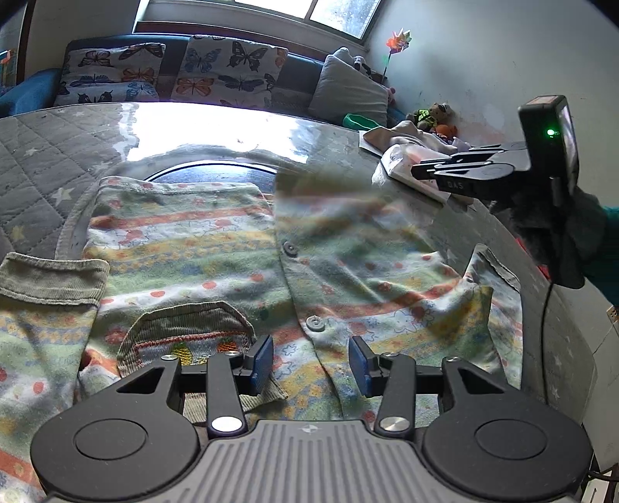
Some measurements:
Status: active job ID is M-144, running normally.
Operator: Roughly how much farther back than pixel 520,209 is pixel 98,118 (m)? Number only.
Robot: 0.098
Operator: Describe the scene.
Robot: A colourful patterned shirt with buttons and a pocket is spread out on a grey surface with a star pattern. A black gripper is in the foreground, and a gloved hand holds another black device on the right. Behind them are a blue sofa with butterfly-print pillows, a window and some soft toys.
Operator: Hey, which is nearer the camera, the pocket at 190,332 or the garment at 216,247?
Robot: pocket
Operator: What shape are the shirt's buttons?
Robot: Round
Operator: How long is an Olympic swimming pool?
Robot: An Olympic swimming pool is 50 metres long.
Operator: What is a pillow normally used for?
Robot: It is used to support the head or body while resting.
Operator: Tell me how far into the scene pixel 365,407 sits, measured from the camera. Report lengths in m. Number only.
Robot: 0.158
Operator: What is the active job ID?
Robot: It is M-144.
